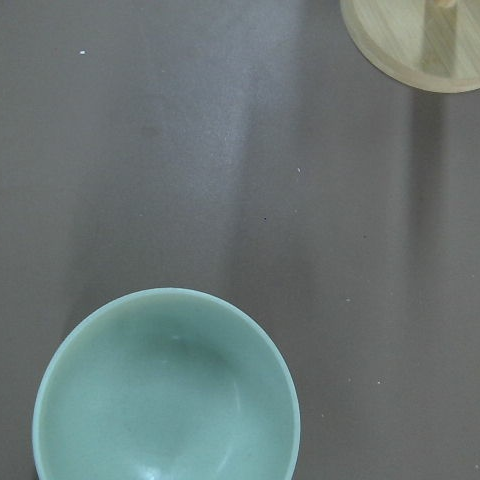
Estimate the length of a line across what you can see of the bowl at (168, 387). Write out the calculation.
Actual size ≈ 12.9 cm
Edges: (41, 383), (292, 383)
Size in the image = 292 - 41 = 251 px
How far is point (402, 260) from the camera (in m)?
0.317
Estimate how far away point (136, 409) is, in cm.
28.3
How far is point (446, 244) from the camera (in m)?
0.321
